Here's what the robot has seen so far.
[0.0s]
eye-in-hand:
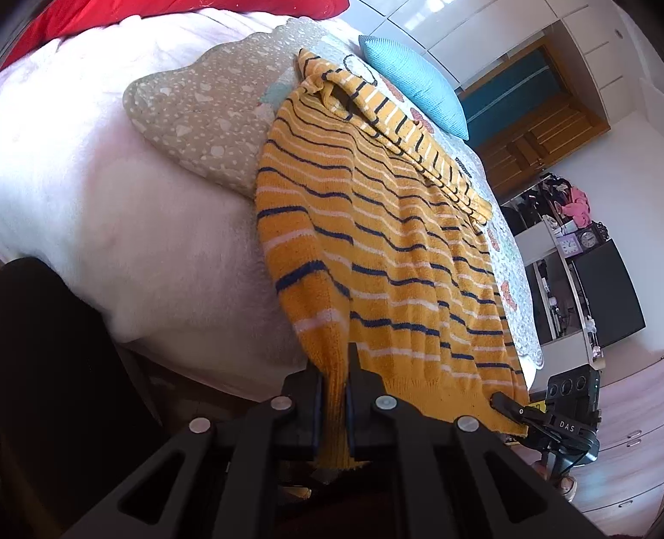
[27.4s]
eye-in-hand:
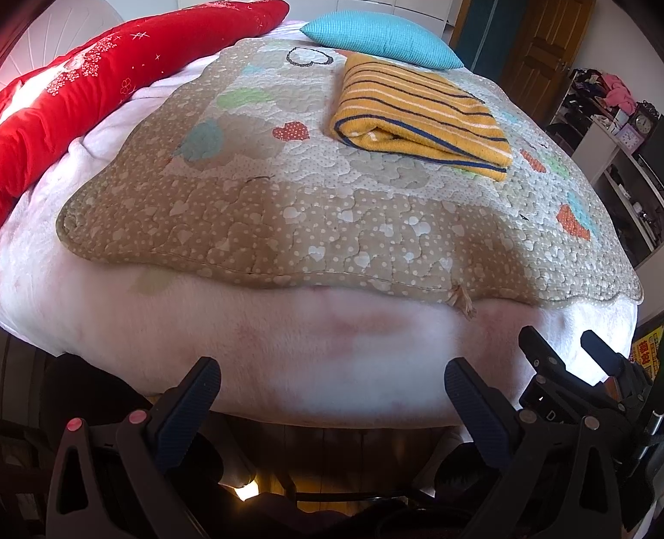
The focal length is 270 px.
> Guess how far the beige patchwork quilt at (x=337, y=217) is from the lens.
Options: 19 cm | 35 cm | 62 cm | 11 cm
19 cm
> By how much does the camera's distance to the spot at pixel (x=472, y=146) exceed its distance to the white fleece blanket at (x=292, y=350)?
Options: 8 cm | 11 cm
8 cm
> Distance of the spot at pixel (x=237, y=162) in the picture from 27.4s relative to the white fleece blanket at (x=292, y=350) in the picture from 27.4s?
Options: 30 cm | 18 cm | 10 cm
18 cm
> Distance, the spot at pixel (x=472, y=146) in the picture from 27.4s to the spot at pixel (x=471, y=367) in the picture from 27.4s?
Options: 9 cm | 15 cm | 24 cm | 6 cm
24 cm
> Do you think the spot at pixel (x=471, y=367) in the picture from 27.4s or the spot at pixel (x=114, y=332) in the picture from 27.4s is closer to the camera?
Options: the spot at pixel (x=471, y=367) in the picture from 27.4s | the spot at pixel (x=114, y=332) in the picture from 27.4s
the spot at pixel (x=471, y=367) in the picture from 27.4s
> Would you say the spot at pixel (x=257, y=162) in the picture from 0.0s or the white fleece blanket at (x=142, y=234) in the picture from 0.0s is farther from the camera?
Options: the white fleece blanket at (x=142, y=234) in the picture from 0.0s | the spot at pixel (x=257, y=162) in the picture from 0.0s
the spot at pixel (x=257, y=162) in the picture from 0.0s
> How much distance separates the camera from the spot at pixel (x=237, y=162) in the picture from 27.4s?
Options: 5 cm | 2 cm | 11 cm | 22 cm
22 cm
